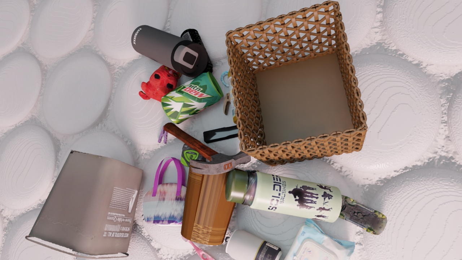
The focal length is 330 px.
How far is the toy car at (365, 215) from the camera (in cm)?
69.1
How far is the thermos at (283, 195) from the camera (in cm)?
68.5
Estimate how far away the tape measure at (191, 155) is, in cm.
84.2
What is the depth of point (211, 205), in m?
0.693
